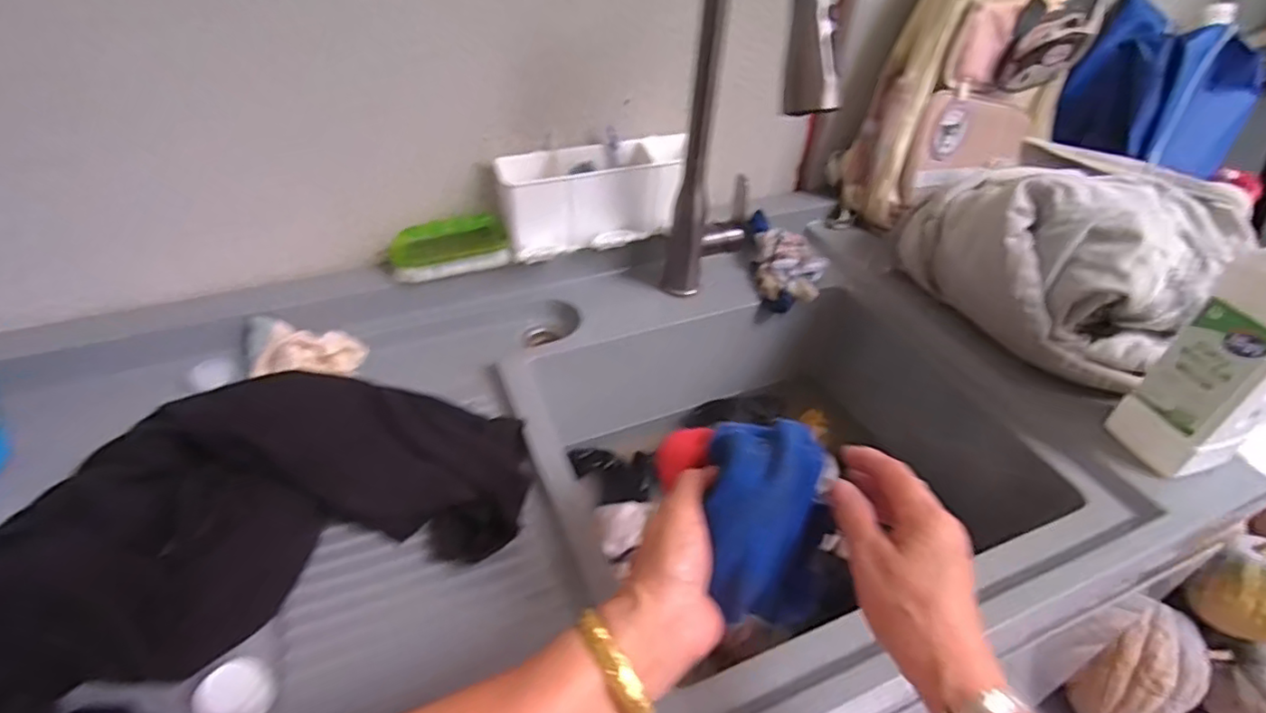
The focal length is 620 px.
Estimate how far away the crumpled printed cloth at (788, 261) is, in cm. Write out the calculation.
Endpoints: (763, 211), (763, 307)
True size ≈ 12.9 cm
Apparent size = 307 − 211 = 96 px
Distance = focal length × true size / apparent size = 620 × 12.9 / 96 = 83.3 cm
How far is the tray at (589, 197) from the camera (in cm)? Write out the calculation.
Endpoints: (499, 207), (682, 178)
True size ≈ 23.2 cm
Apparent size = √((682 − 499)² + (207 − 178)²) = 185 px
Distance = focal length × true size / apparent size = 620 × 23.2 / 185 = 77.8 cm
